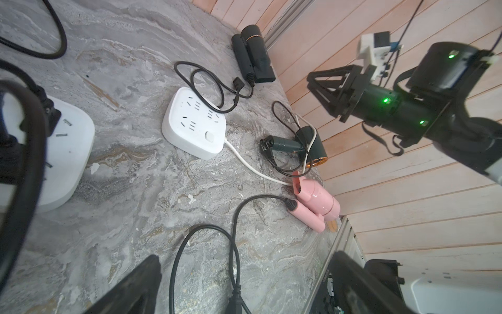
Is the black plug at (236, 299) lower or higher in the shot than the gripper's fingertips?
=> Lower
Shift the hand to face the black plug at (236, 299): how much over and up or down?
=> Left 1.3 cm, down 16.7 cm
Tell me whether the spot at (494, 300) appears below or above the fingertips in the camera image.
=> Below
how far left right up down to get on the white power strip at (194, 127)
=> Left 7.9 cm, up 1.0 cm
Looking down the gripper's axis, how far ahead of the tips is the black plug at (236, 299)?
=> Approximately 6.6 cm
